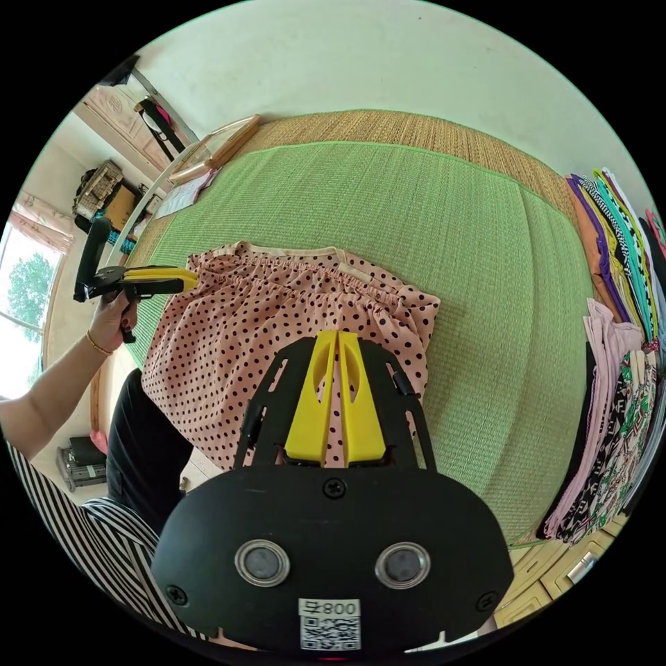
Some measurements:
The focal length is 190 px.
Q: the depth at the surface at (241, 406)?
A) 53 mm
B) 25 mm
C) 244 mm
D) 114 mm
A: C)
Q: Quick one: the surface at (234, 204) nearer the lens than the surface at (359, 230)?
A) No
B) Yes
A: A)
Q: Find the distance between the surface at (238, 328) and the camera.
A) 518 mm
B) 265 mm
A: B)
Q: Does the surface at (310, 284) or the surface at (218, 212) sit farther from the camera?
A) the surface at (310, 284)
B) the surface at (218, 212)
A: B)
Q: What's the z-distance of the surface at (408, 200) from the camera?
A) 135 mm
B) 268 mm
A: B)
